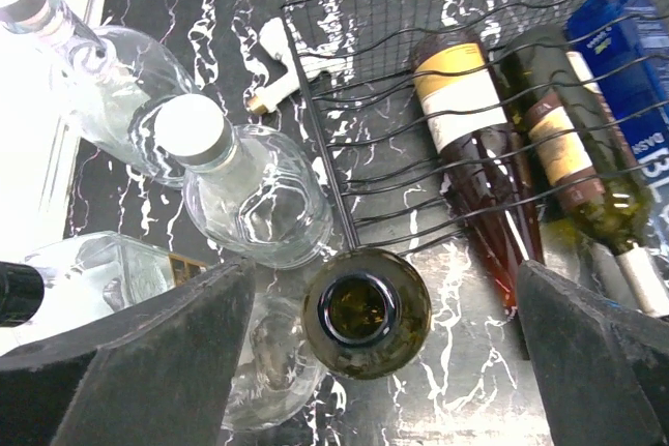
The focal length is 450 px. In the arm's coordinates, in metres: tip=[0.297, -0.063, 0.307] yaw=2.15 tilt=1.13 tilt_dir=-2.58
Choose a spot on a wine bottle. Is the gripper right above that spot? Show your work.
Wine bottle: pixel (604, 202)
Spot straight below the gripper: (376, 308)
Offset right in the image: about 0.194 m
Offset up in the image: about 0.085 m
Image right, in the arm's axes = (cos(yaw), sin(yaw)) = (cos(2.15), sin(2.15)) = (-0.547, 0.837)
Image up, in the arm's axes = (-sin(yaw), cos(yaw)) = (-0.837, -0.547)
Move = offset right * image right + offset up * image up = 0.194 * (-0.547, 0.837) + 0.085 * (-0.837, -0.547) = (-0.177, 0.116) m
Goal = tip + move = (0.297, -0.063) + (-0.177, 0.116) = (0.120, 0.053) m
Length of the move = sqrt((-0.177)^2 + 0.116^2) = 0.212 m
Lined up (within 0.02 m)? 0.212 >= 0.02, so no
